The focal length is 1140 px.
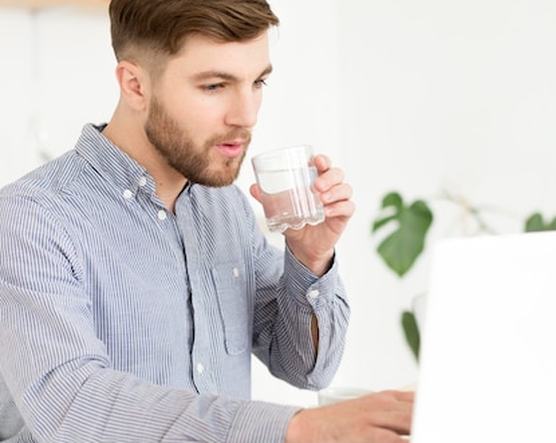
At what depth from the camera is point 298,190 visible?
1563mm

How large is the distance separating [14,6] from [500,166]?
1.67 m

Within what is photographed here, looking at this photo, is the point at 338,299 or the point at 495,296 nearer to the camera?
the point at 495,296

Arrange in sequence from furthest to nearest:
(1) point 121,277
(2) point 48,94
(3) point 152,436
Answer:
(2) point 48,94 > (1) point 121,277 > (3) point 152,436

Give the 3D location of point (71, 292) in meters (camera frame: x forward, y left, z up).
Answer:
(1.42, 0.25, -0.09)

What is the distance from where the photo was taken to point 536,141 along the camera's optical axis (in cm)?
377

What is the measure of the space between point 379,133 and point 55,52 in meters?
1.21

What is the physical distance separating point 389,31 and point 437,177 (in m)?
0.57

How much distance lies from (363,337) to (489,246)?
3301 mm

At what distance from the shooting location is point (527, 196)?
3.81m

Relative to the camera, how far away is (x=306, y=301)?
1.77 m

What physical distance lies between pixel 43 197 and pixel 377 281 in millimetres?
2776

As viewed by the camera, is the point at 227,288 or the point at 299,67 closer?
the point at 227,288

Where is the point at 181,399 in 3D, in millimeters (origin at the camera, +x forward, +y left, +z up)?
(1280, 108, -199)

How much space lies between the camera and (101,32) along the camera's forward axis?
3829mm

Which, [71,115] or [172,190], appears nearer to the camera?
[172,190]

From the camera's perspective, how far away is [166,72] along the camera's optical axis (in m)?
1.64

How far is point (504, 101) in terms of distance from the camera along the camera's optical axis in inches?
151

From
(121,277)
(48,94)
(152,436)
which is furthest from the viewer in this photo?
(48,94)

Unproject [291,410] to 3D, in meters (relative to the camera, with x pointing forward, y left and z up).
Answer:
(1.27, -0.01, -0.21)

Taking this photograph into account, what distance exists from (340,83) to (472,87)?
0.58m

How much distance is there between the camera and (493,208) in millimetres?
3874

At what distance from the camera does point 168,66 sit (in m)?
1.64
